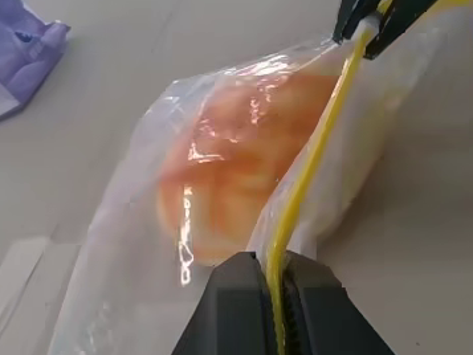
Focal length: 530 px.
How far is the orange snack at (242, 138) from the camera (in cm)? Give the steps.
Actual span ≈ 7.6 cm
Edge pixels: (182, 243), (280, 73)
Span in the image = sqrt((280 - 182)^2 + (243 - 73)^2) = 196 px
Distance = focal length * actual span / span in the image = 530 * 7.6 / 196 = 20.6 cm
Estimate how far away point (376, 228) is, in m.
0.173
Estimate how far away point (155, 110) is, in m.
0.294
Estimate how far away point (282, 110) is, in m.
0.191
